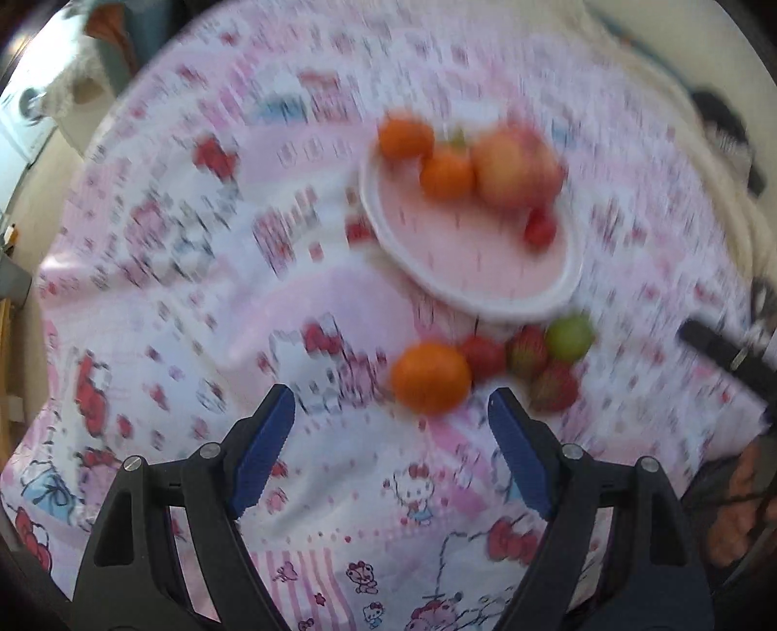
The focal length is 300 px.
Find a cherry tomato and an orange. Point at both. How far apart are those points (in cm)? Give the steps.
Cherry tomato: pixel (486, 358), depth ≈ 17.4 cm
Orange: pixel (430, 377), depth ≈ 15.3 cm
Difference across the image ≈ 3.8 cm
Depth difference = 17.4 - 15.3 = 2.1 cm
Straight-line distance = √(difference across the image² + depth difference²) = √(3.8² + 2.1²) = 4.3 cm
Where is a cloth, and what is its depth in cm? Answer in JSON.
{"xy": [214, 263], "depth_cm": 17.3}
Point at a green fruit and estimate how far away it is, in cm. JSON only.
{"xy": [570, 336], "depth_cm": 17.3}
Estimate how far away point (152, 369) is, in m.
0.14
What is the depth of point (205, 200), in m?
0.18
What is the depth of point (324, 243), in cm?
20.0
